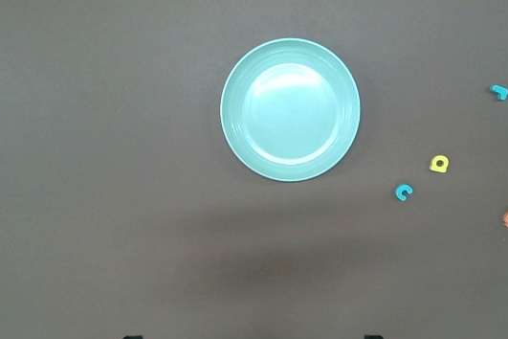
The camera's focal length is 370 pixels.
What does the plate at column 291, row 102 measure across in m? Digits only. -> 0.197
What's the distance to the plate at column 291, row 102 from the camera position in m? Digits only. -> 0.537
